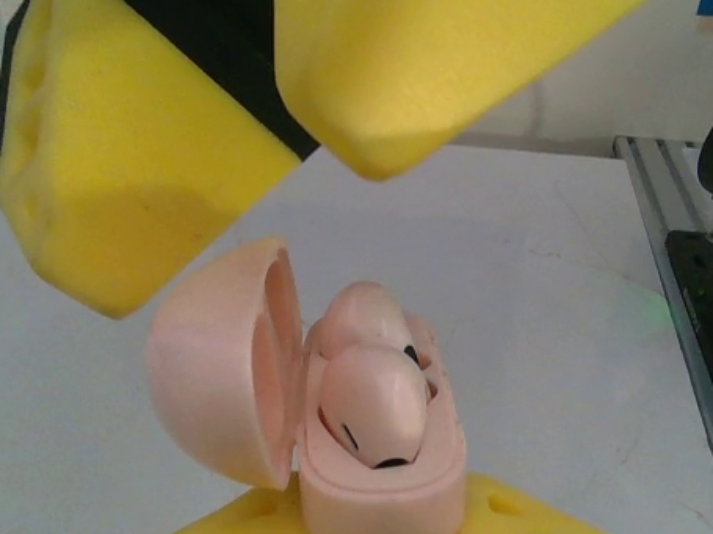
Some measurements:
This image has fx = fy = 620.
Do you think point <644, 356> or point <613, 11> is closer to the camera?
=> point <613, 11>
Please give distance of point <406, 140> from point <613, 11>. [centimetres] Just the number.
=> 2.6
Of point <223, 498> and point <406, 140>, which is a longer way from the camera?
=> point <223, 498>
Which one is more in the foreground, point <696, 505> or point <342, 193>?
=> point <696, 505>
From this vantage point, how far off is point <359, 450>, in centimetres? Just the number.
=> 6.9
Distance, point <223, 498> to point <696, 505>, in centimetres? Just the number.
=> 22.5
